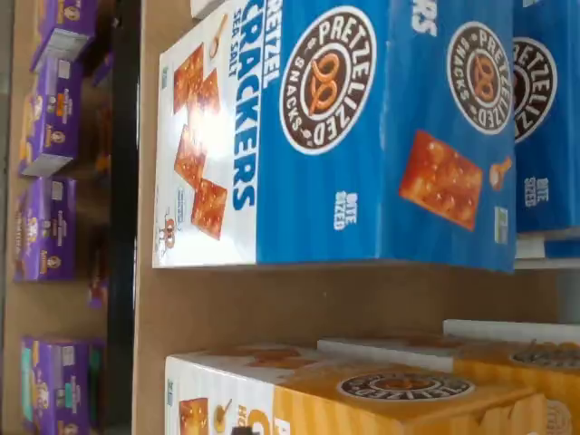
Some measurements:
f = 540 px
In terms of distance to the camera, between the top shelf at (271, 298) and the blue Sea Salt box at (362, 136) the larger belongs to the top shelf.
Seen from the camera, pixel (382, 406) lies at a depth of 19.0cm.
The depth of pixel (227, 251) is 26.3cm.
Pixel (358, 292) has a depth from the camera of 43.9cm.
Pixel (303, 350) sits 33.6cm from the camera.
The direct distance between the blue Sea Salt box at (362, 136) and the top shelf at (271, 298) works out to 22.4cm.
